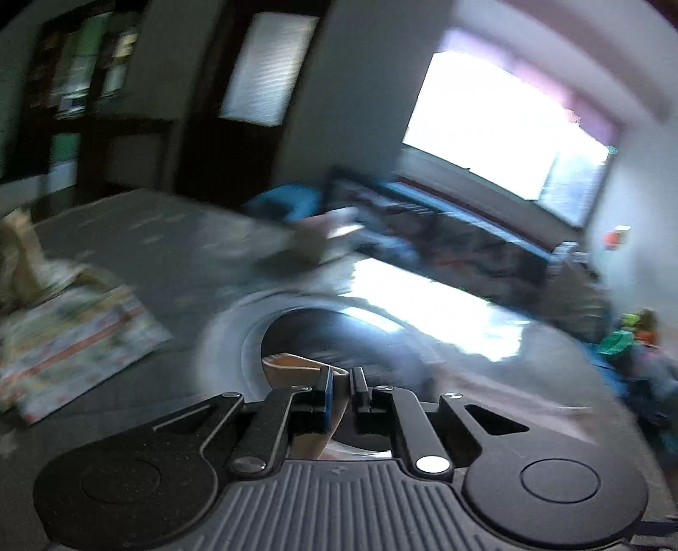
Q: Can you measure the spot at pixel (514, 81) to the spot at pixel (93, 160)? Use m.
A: A straight line from the spot at pixel (514, 81) to the spot at pixel (93, 160) would be 3.87 meters long.
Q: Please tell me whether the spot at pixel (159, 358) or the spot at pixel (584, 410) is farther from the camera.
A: Of the spot at pixel (159, 358) and the spot at pixel (584, 410), the one with the larger depth is the spot at pixel (584, 410).
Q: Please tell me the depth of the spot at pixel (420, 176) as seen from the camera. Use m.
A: The spot at pixel (420, 176) lies at roughly 2.45 meters from the camera.
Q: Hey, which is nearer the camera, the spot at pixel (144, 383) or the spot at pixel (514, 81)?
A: Of the spot at pixel (144, 383) and the spot at pixel (514, 81), the one in front from the camera's view is the spot at pixel (144, 383).
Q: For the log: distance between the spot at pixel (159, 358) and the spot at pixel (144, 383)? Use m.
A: The spot at pixel (159, 358) and the spot at pixel (144, 383) are 0.03 meters apart.
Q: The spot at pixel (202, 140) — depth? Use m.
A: Seen from the camera, the spot at pixel (202, 140) lies at a depth of 2.10 meters.
